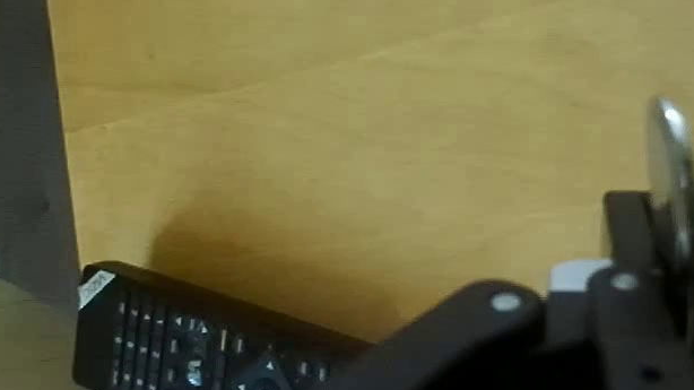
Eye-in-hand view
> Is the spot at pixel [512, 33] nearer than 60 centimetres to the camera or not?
yes
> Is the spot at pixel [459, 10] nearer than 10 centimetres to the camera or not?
no
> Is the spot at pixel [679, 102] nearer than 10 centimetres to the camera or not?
no
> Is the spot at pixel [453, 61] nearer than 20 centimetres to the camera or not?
no
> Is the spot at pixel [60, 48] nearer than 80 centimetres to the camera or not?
yes
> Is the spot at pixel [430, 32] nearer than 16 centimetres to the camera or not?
no
